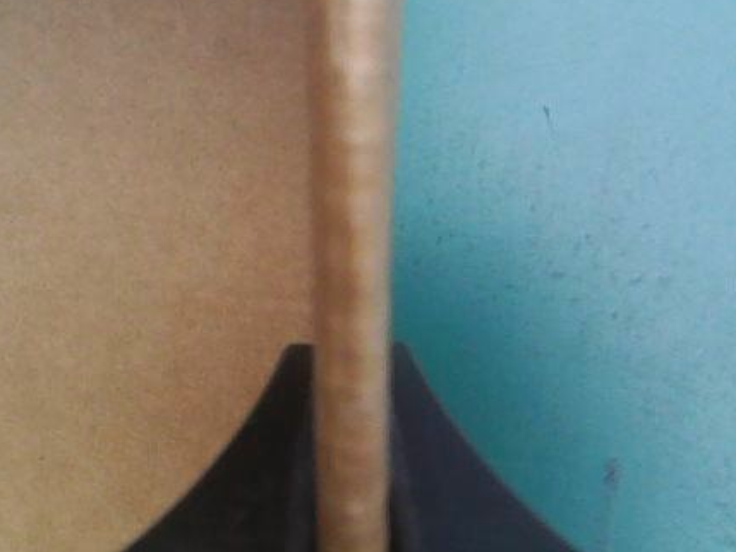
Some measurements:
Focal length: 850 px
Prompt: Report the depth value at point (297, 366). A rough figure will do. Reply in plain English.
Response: Point (297, 366) sits 11 centimeters from the camera.

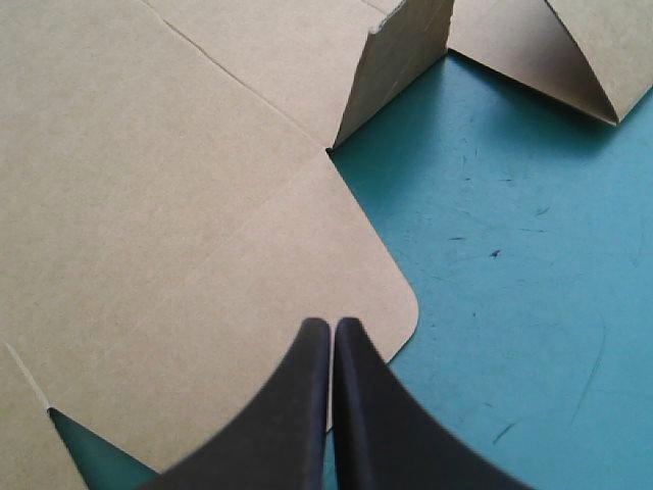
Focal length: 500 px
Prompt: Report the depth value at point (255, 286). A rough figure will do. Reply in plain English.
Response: Point (255, 286) sits 25 centimeters from the camera.

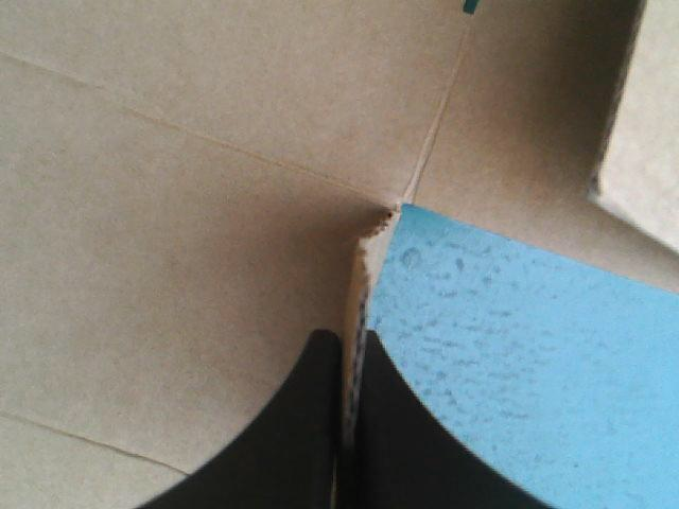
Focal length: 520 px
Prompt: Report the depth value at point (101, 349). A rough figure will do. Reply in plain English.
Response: Point (101, 349) sits 20 centimeters from the camera.

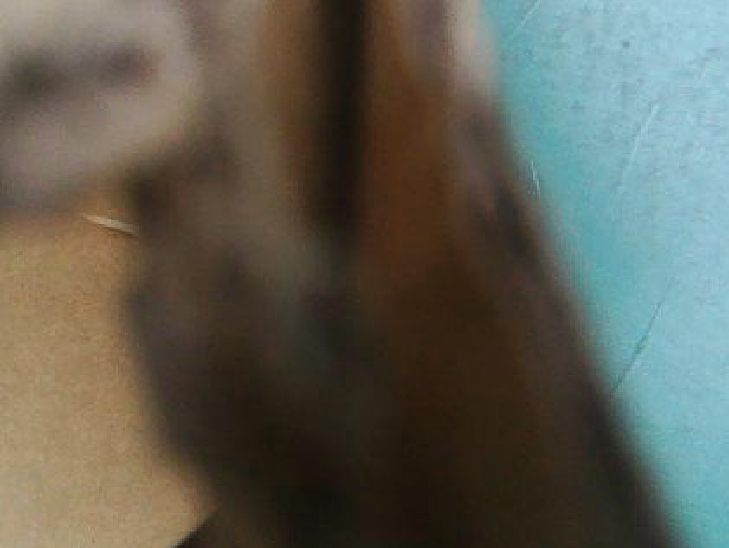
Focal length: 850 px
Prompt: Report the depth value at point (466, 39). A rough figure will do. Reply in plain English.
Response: Point (466, 39) sits 23 centimeters from the camera.

